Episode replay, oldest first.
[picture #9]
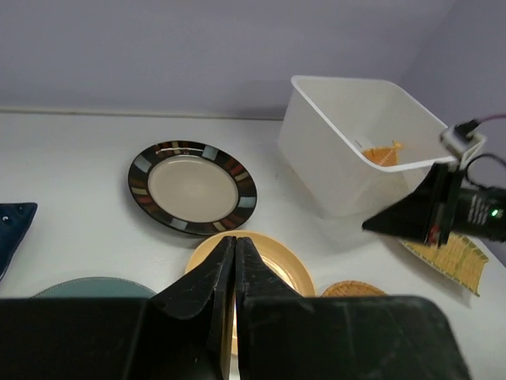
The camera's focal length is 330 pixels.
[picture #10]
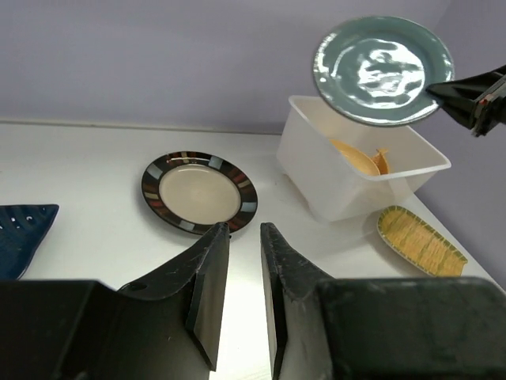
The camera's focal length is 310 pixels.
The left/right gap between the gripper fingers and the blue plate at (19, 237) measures 0.305 m left.
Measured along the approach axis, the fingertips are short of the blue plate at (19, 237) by 0.130 m.
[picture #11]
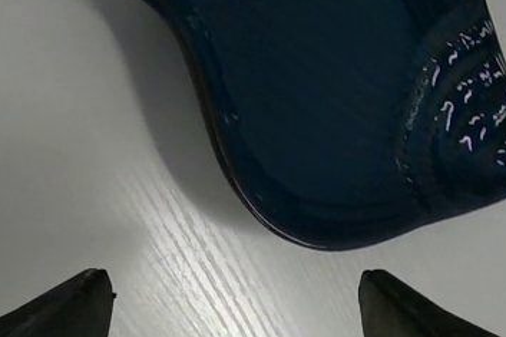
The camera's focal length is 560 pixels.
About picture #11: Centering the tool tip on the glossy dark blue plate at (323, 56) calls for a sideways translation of 0.032 m right.
